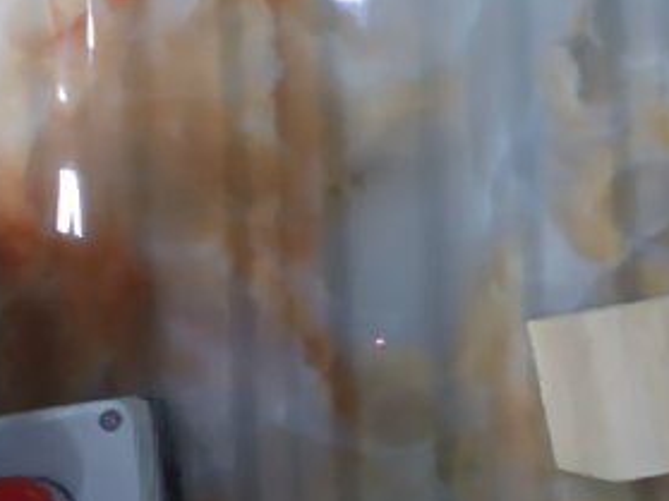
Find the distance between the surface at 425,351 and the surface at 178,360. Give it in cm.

approx. 8 centimeters

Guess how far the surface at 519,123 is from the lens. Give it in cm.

approx. 36 centimeters

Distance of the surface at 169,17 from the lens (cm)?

approx. 35 centimeters

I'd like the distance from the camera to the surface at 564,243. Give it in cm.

approx. 36 centimeters

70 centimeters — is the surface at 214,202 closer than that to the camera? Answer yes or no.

yes

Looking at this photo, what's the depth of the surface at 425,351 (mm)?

approx. 349 millimeters

